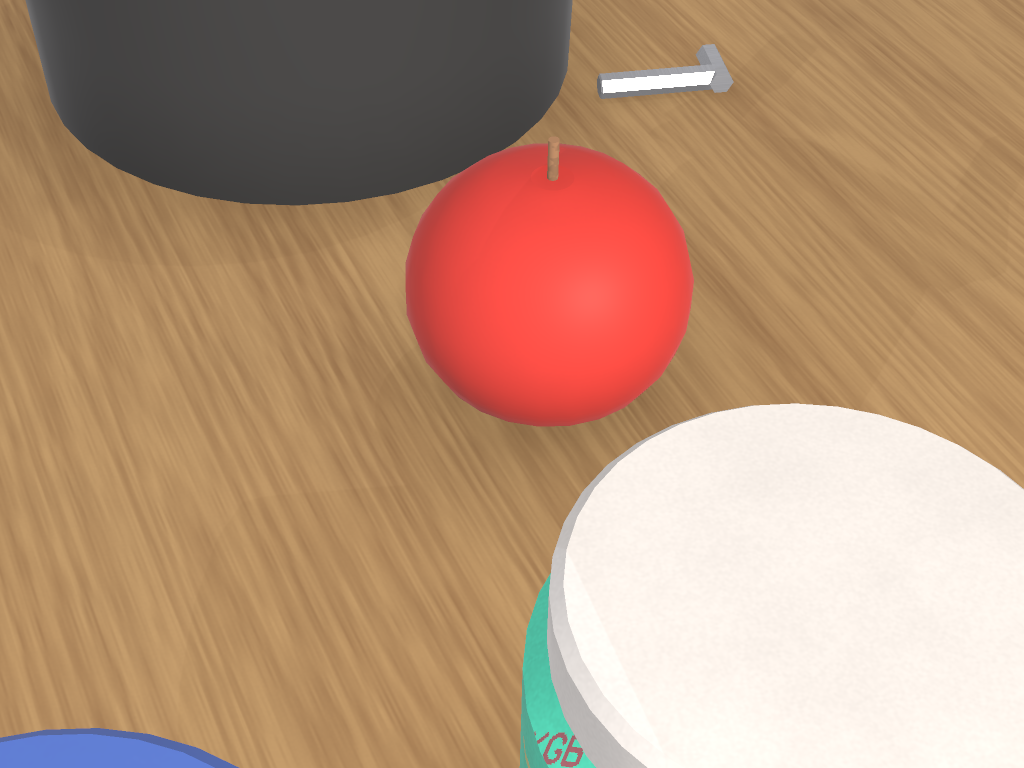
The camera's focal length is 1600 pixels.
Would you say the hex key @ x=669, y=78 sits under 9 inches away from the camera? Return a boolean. false
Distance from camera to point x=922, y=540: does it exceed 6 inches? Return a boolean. true
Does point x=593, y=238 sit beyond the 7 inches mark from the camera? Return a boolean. true
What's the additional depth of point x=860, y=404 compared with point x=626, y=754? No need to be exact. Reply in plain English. 7 inches.
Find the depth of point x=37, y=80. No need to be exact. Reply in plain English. 20 inches from the camera.
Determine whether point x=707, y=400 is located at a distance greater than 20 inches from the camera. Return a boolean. false
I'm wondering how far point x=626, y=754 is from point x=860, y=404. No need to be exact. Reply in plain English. About 8 inches.
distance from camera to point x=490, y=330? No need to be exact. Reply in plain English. 14 inches or so.
